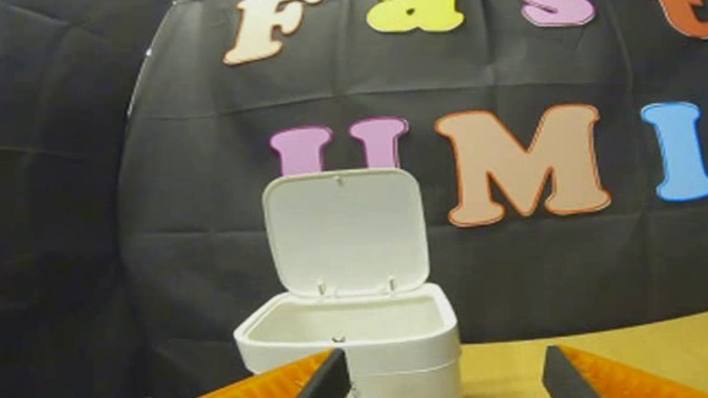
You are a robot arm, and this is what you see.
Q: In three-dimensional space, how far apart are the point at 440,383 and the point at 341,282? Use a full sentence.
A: From the point at 440,383 to the point at 341,282 it is 215 mm.
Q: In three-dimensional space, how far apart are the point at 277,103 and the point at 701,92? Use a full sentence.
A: From the point at 277,103 to the point at 701,92 it is 1018 mm.
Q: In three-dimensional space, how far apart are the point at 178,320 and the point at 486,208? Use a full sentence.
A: From the point at 178,320 to the point at 486,208 it is 843 mm.
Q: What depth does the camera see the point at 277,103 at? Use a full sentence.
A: In this image, the depth of the point at 277,103 is roughly 885 mm.
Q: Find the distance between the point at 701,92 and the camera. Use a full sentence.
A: Relative to the camera, the point at 701,92 sits at a depth of 591 mm.
